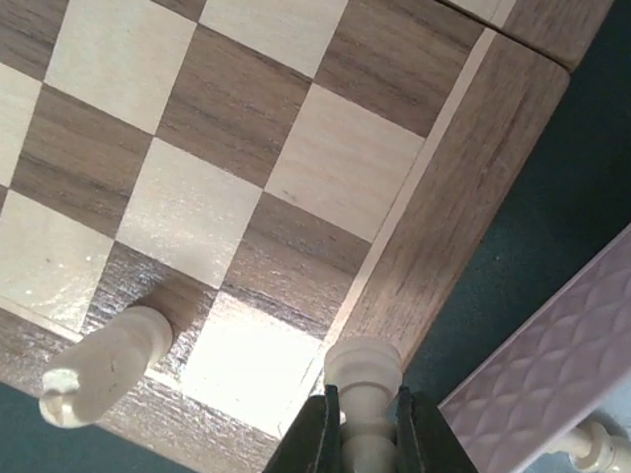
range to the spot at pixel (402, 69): 0.121 meters
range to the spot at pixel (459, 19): 0.117 meters
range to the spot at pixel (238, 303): 0.139 meters
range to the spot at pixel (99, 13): 0.127 meters
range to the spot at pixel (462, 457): 0.065 meters
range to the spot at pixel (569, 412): 0.110 meters
